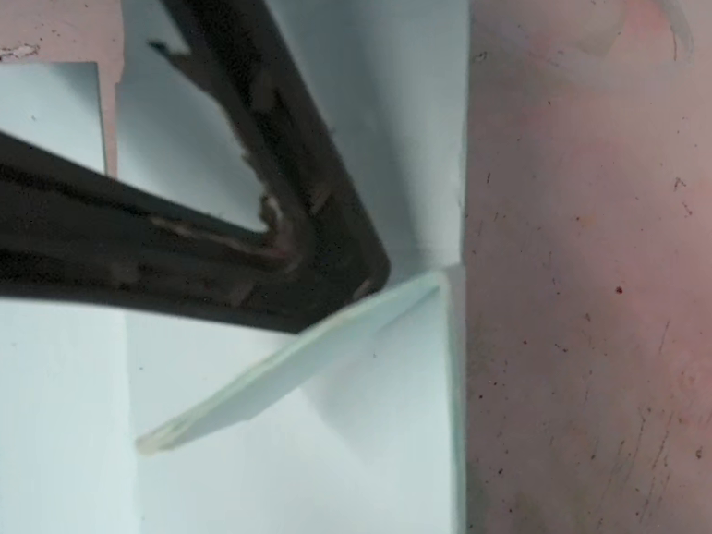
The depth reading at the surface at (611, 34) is 312 millimetres.
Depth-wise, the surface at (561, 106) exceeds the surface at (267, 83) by 220 millimetres.
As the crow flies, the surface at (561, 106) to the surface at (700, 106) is 76 millimetres.
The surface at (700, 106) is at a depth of 304 millimetres.
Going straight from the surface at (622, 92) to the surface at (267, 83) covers 273 millimetres.
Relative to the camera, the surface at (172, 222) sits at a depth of 87 millimetres.
